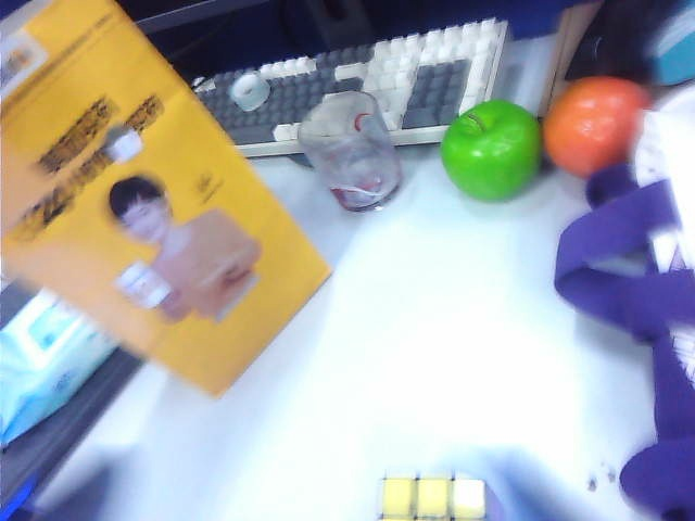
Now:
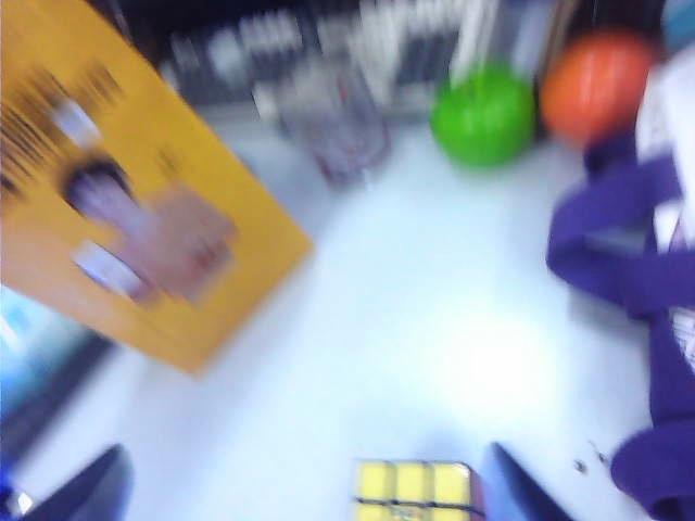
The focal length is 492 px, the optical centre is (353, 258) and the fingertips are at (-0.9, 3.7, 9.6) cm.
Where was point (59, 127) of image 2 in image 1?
[110, 148]
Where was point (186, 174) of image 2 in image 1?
[218, 195]
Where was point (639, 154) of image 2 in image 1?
[637, 185]
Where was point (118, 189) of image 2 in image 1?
[157, 207]
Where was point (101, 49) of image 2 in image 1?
[148, 73]
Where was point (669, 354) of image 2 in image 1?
[671, 373]
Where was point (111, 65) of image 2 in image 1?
[160, 93]
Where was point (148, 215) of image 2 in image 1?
[181, 233]
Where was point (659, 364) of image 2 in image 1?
[663, 382]
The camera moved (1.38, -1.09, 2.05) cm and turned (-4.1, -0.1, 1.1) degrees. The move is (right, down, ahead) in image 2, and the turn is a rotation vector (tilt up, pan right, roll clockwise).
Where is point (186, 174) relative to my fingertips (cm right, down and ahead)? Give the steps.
Same point in image 1: (218, 195)
Lens distortion: small
With the camera's turn undone = (218, 195) rotated by (4.1, 0.1, -1.1) degrees = (216, 162)
Disparity in x = 216 − 186 = 30 px
Pixels from centre = 216 − 353 = -137 px
Depth = (focal length × move right − pixels from centre × move ahead) ÷ disparity = (492 × 1.38 − (-137) × 2.05) ÷ 30 = (678.96 − (-280.85)) ÷ 30 = 959.81 ÷ 30 = 32.0 cm
Right of the camera = (x − centre x) × depth ÷ focal length = (186 − 353) × 32.0 ÷ 492 = -10.9 cm
Down from the camera = (y − centre y) × depth ÷ focal length = (174 − 258) × 32.0 ÷ 492 = -5.5 cm
From the fingertips = (right, down, depth) − fingertips = (-10.9, -5.5, 32.0) − (-0.9, 3.7, 9.6) = (-10.0, -9.2, 22.4) cm
Between the fingers? no
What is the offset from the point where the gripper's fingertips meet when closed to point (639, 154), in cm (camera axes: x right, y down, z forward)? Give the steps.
Same point in image 1: (637, 185)
Lens distortion: small
With the camera's turn undone = (637, 185) rotated by (4.1, 0.1, -1.1) degrees = (640, 143)
Disparity in y = 143 − 154 = -11 px
Pixels from centre = 143 − 258 = -115 px
Depth = (focal length × move down − pixels from centre × move ahead) ÷ disparity = (492 × (-1.09) − (-115) × 2.05) ÷ (-11) = (-536.28 − (-235.75)) ÷ (-11) = -300.53 ÷ (-11) = 27.3 cm
Right of the camera ≈ 15.7 cm
Down from the camera ≈ -5.7 cm
From the fingertips = (right, down, depth) − fingertips = (15.7, -5.7, 27.3) − (-0.9, 3.7, 9.6) = (16.6, -9.4, 17.7) cm
Between the fingers? no
